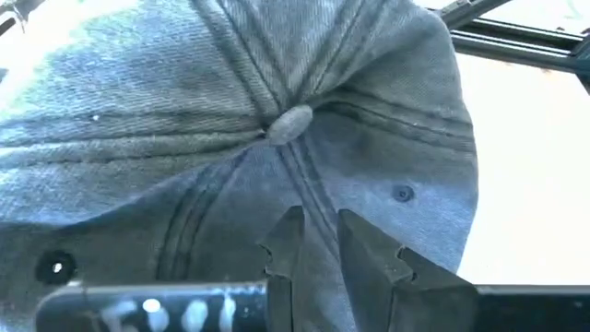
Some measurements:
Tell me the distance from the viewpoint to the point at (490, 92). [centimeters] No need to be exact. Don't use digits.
Thirty-nine centimetres
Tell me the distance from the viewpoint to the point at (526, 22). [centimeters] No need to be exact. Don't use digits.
Forty-five centimetres
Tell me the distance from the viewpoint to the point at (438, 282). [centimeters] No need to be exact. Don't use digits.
Six centimetres
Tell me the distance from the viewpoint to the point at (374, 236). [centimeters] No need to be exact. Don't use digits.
Eight centimetres
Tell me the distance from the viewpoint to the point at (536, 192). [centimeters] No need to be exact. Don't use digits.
Thirty-one centimetres
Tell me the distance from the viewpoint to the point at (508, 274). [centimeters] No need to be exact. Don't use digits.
Twenty-six centimetres
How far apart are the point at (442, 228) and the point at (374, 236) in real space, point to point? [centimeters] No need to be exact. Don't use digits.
Six centimetres
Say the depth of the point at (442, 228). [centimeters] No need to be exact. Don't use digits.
Twelve centimetres
